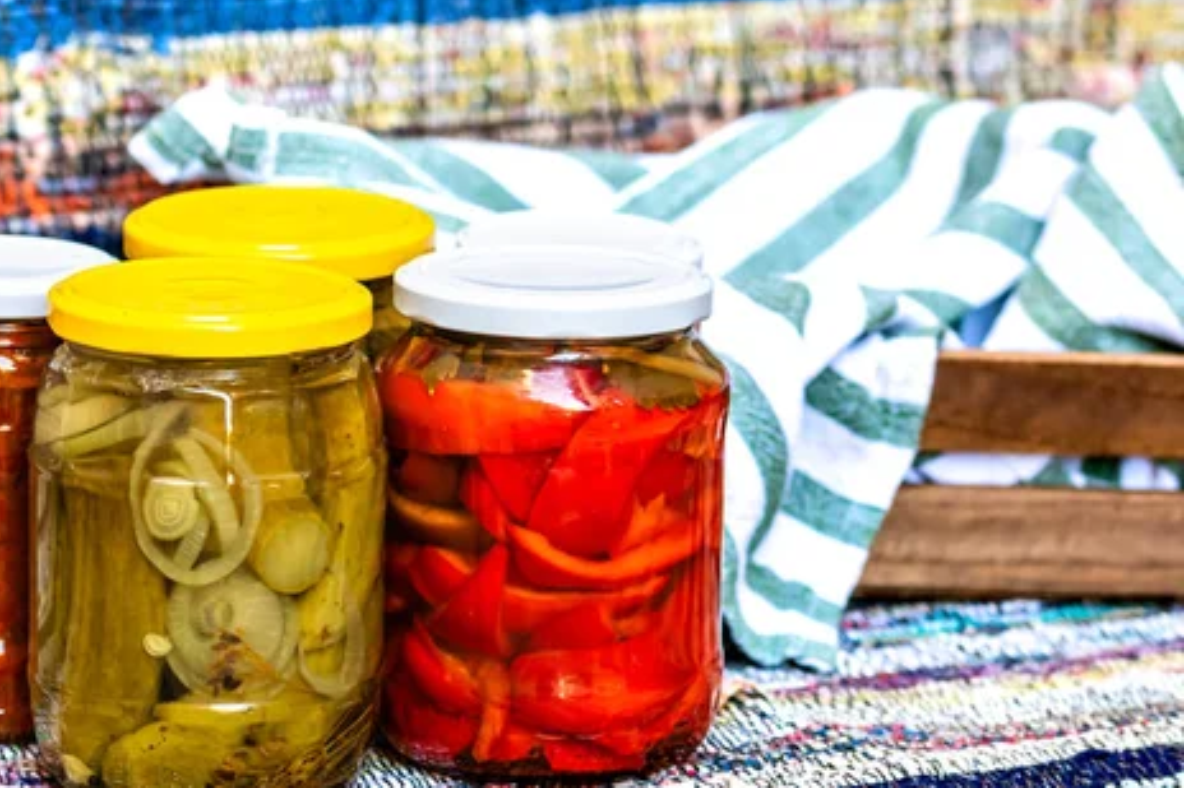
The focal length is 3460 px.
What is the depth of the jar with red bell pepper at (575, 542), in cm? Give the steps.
Edge pixels: (551, 244), (551, 777)
True size: about 14.0 cm
Size in the image = 777 - 244 = 533 px
Distance = focal length * true size / size in the image = 3460 * 14.0 / 533 = 90.9 cm
